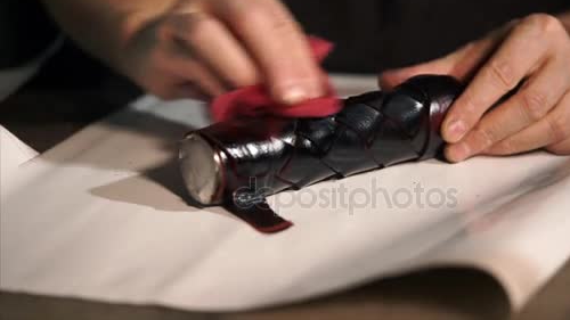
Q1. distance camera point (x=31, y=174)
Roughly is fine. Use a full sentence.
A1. The camera depth at point (x=31, y=174) is 73 cm.

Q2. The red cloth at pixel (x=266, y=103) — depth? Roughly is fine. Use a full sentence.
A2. The range from the camera to the red cloth at pixel (x=266, y=103) is 67 cm.

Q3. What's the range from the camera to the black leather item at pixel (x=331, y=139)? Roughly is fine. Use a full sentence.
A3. Seen from the camera, the black leather item at pixel (x=331, y=139) lies at a depth of 69 cm.

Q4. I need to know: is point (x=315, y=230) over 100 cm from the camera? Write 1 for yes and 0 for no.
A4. 0

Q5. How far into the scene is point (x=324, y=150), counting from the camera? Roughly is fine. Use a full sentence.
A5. The camera sees point (x=324, y=150) at a depth of 69 cm.

